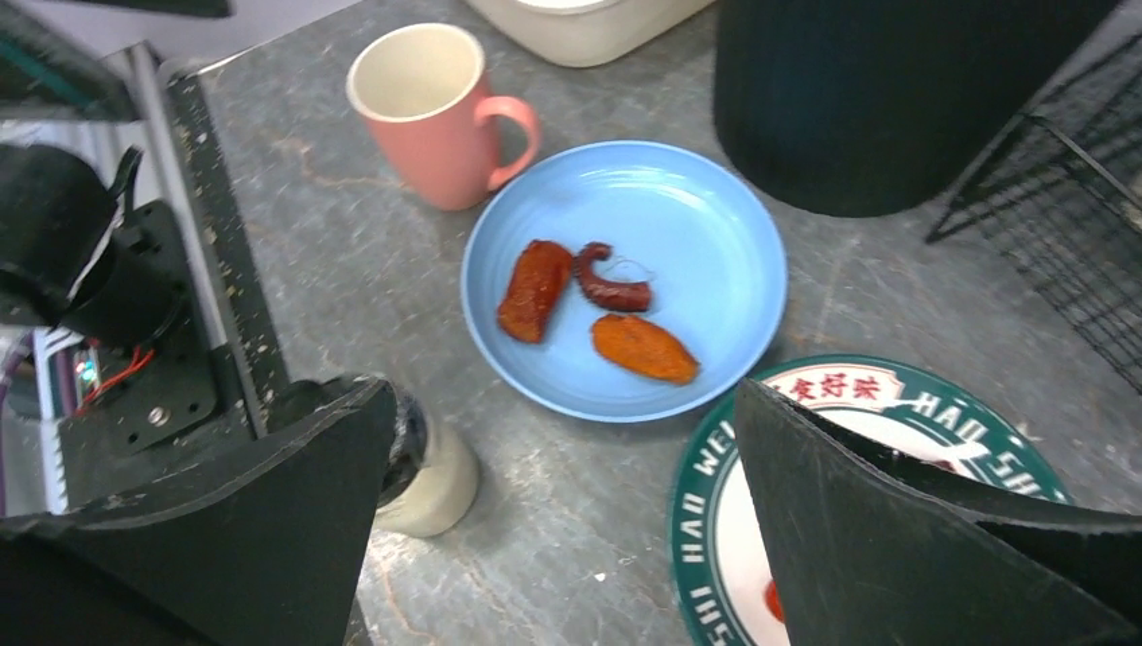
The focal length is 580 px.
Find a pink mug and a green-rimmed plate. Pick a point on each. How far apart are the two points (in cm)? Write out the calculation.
Pink mug: at (418, 86), depth ≈ 39.0 cm
Green-rimmed plate: at (878, 396), depth ≈ 32.3 cm
Offset in the image plane ≈ 34.0 cm
Depth offset = 39.0 - 32.3 = 6.7 cm
Distance = sqrt(offset in the image plane^2 + depth offset^2) = sqrt(34.0^2 + 6.7^2) = 34.7 cm
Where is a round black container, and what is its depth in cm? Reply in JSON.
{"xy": [870, 90], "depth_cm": 29.2}
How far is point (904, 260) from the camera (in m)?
0.37
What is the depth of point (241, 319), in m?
0.41
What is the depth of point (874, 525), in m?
0.08
